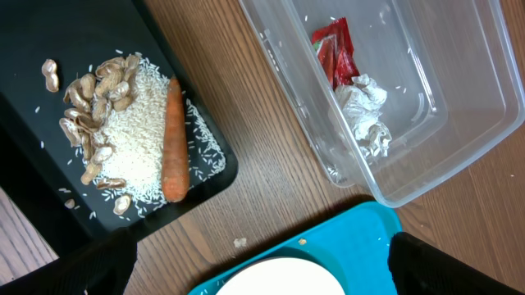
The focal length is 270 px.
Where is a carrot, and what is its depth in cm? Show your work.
Location: (175, 173)
Edge pixels: (175, 79), (175, 201)
Apparent span = 201 - 79 = 122 px
True span: about 12.4 cm
Distance = focal length * true span / apparent span = 270 * 12.4 / 122 = 27.4 cm
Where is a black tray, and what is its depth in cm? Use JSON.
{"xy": [70, 31], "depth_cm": 25.4}
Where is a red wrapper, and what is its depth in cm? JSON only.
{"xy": [330, 37], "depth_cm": 29.0}
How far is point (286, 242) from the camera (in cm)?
32.6
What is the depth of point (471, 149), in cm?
25.7
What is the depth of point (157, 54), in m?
0.270
